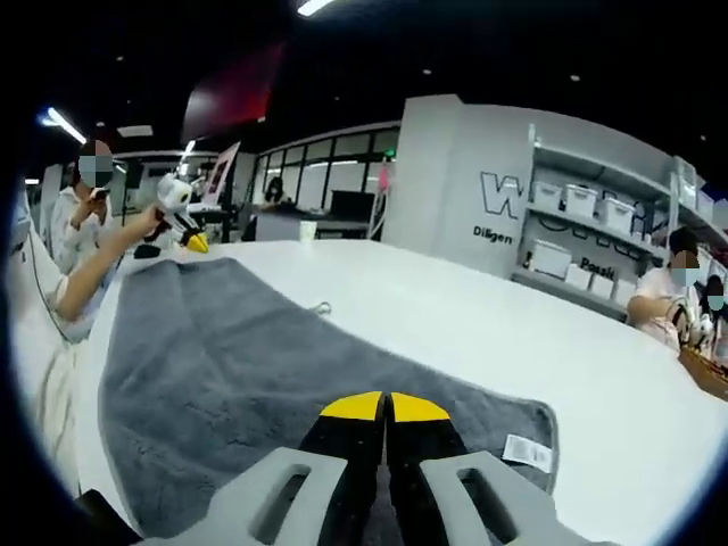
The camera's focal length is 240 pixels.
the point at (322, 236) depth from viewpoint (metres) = 2.60
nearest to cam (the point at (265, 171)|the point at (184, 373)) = point at (184, 373)
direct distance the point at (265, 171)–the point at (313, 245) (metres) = 6.34
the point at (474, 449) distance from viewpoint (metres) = 0.15
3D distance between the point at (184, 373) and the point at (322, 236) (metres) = 2.55
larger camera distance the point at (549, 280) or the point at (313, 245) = point at (549, 280)
